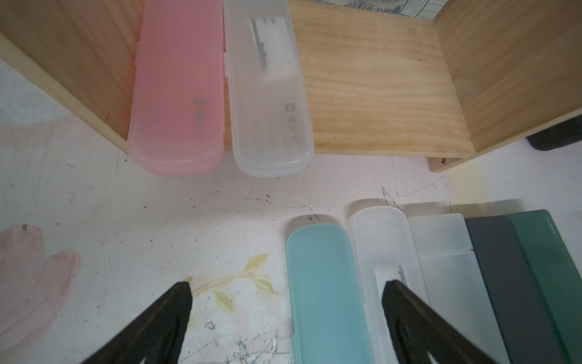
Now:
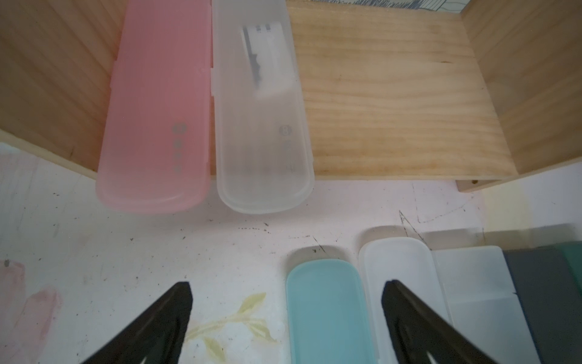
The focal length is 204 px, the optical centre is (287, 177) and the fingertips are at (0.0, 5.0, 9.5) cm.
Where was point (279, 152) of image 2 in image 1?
[285, 125]
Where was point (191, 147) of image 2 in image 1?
[209, 118]
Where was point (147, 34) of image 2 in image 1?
[166, 20]
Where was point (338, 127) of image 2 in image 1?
[332, 109]
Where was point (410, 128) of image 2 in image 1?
[391, 113]
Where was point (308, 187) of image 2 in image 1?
[309, 154]
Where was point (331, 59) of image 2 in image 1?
[326, 52]
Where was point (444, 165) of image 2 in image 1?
[418, 143]
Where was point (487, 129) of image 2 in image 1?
[452, 116]
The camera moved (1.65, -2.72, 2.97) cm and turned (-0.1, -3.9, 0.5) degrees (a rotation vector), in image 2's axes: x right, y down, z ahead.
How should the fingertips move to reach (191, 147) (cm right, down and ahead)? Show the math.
Match in image 1: (209, 118)
Lens distortion: small
Without the rotation = (209, 118) rotated by (0.1, 3.9, -0.5) degrees = (224, 120)
Disparity in x = 224 - 191 = 33 px
Pixels from centre = 224 - 287 = -63 px
Depth = (focal length * move right - pixels from centre * move ahead) / disparity = (204 * 1.65 - (-63) * 2.97) / 33 = (336.6 - (-187.11)) / 33 = 523.71 / 33 = 15.9 cm
Right of the camera = (x - centre x) * depth / focal length = (191 - 287) * 15.9 / 204 = -7.5 cm
Down from the camera = (y - centre y) * depth / focal length = (147 - 177) * 15.9 / 204 = -2.3 cm
Offset = (right, down, depth) - fingertips = (-7.5, -2.3, 15.9) - (0.0, 5.0, 9.5) = (-7.5, -7.3, 6.4) cm
Between the fingers? no
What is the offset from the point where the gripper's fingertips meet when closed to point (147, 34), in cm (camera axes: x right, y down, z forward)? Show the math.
Match in image 1: (166, 20)
Lens distortion: small
Without the rotation = (166, 20) rotated by (0.1, 3.9, -0.5) degrees = (183, 26)
Disparity in x = 183 - 147 = 36 px
Pixels from centre = 183 - 287 = -104 px
Depth = (focal length * move right - pixels from centre * move ahead) / disparity = (204 * 1.65 - (-104) * 2.97) / 36 = (336.6 - (-308.88)) / 36 = 645.48 / 36 = 17.9 cm
Right of the camera ≈ -12.3 cm
Down from the camera ≈ -11.8 cm
Offset = (right, down, depth) - fingertips = (-12.3, -11.8, 17.9) - (0.0, 5.0, 9.5) = (-12.3, -16.8, 8.4) cm
Between the fingers? no
